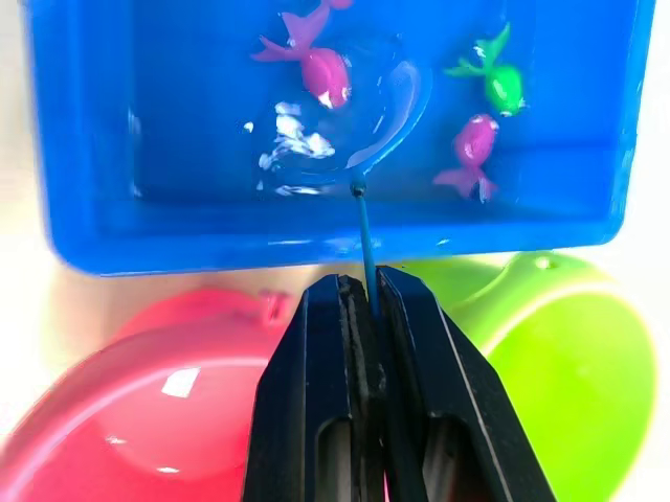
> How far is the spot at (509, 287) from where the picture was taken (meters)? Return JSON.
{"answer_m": 0.138}
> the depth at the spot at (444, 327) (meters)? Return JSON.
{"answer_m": 0.067}
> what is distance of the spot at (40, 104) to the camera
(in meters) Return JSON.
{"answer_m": 0.091}
